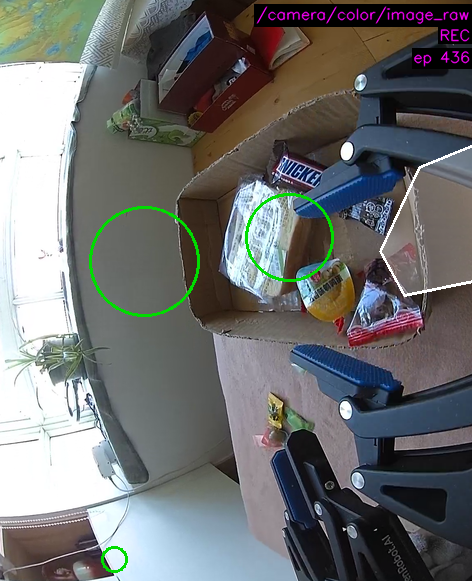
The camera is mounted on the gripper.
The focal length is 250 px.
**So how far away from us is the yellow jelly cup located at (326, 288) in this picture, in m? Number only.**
0.162

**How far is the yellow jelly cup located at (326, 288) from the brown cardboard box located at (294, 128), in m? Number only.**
0.130

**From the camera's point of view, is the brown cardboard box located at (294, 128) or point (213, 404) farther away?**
point (213, 404)

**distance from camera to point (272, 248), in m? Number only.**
0.216

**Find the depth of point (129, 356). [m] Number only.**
0.657

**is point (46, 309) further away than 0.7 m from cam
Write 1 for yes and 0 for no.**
1

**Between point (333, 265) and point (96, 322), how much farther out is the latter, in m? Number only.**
0.446

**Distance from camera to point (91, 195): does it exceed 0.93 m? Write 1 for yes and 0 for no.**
0

